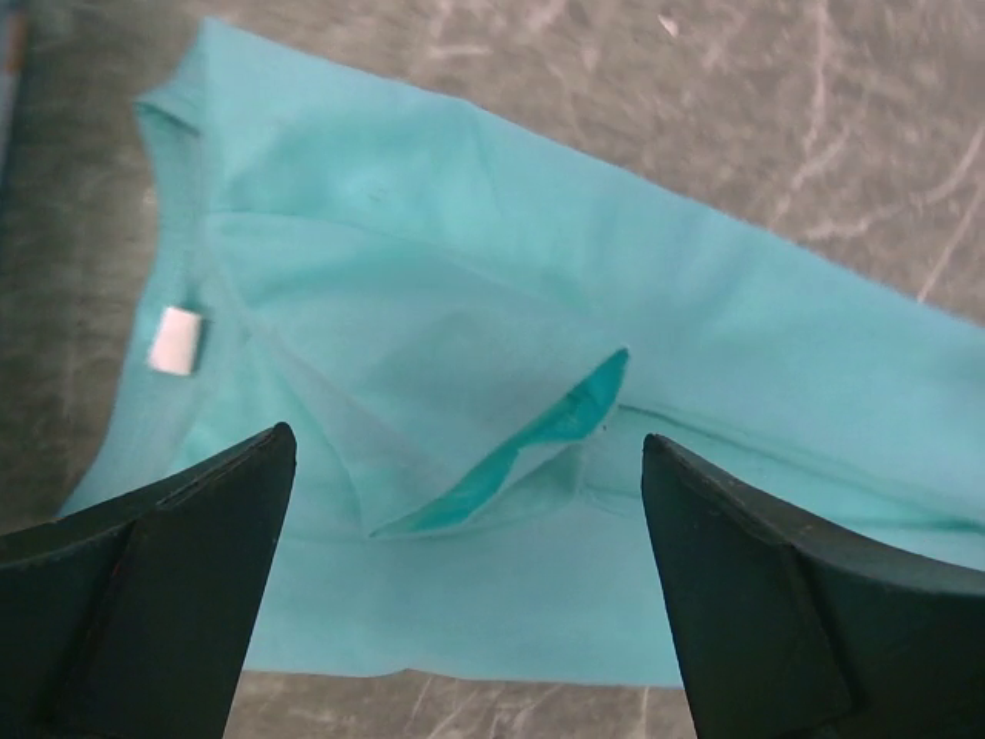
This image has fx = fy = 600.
<question>From the camera's view, to reach the teal cloth located at (539,277), which way must the white label travel horizontally? Return JSON.</question>
<answer>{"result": "right"}</answer>
<question>Would going 7cm forward take the gripper's fingertips beyond the teal cloth located at (539,277)? Return JSON.</question>
<answer>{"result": false}</answer>
